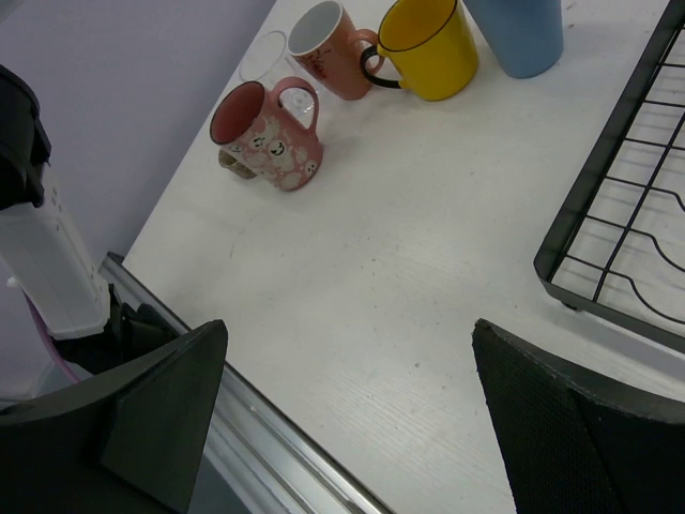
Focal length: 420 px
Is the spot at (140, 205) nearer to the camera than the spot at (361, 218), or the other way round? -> the spot at (361, 218)
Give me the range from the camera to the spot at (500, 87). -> approximately 443 millimetres
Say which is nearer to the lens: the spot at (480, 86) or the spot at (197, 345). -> the spot at (197, 345)
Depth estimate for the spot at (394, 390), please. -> approximately 387 millimetres
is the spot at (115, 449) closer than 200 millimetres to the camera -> yes
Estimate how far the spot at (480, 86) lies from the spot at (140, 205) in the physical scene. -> approximately 620 millimetres
